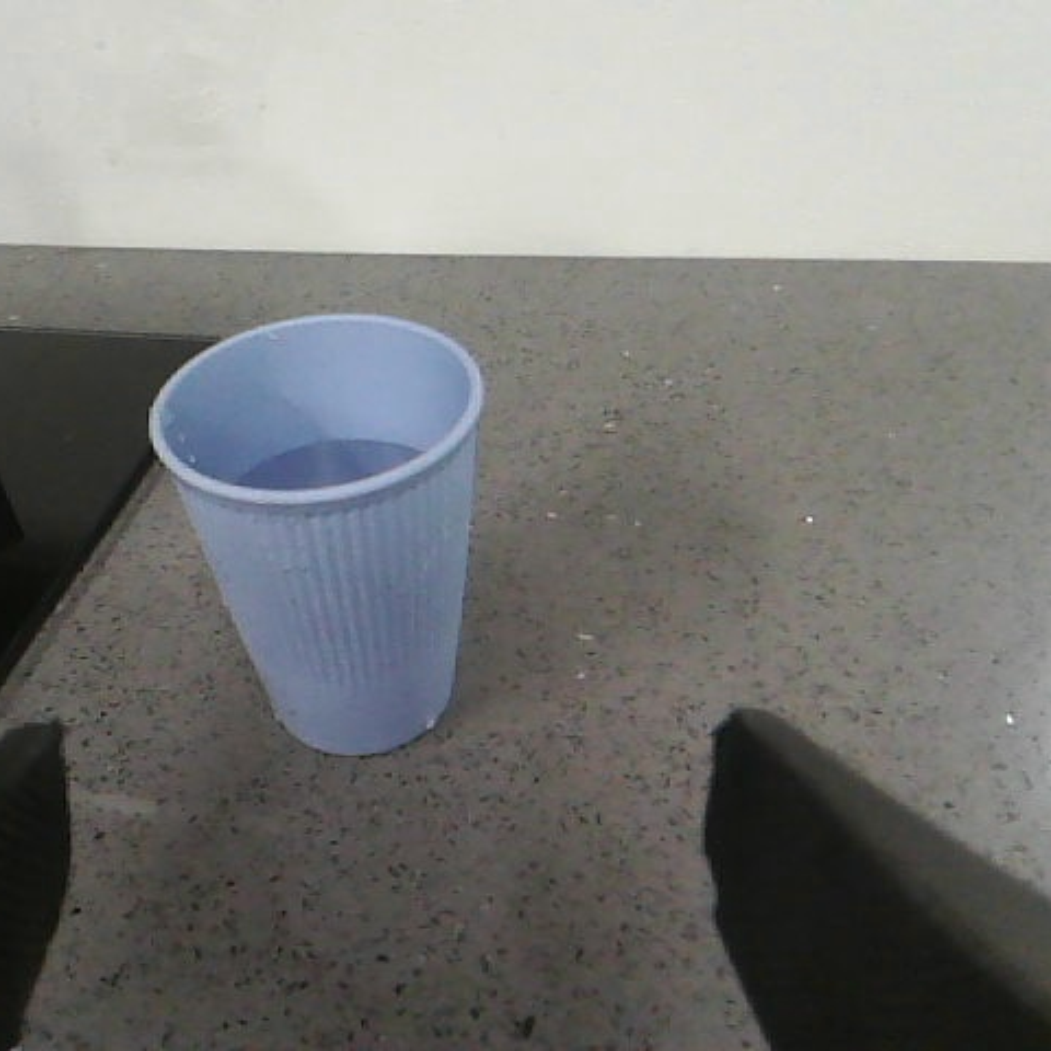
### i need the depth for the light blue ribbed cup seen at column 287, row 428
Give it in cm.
Somewhere near 30.5 cm.

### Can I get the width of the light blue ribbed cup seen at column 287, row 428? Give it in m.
Just about 0.070 m.

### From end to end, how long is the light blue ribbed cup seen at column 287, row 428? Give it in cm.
Maybe 11.9 cm.

